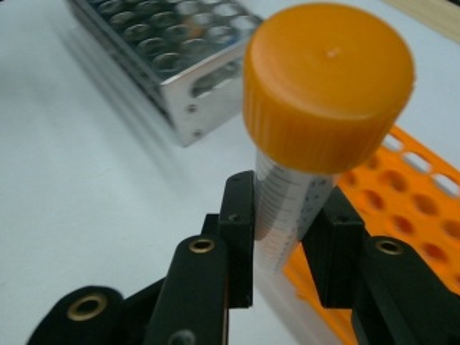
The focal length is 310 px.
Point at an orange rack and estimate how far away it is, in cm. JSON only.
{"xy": [420, 204], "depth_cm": 18.9}
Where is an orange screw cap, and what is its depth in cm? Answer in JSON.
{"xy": [329, 72], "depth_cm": 4.4}
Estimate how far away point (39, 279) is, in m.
0.223
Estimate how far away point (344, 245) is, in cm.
7.4
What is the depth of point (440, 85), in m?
0.303
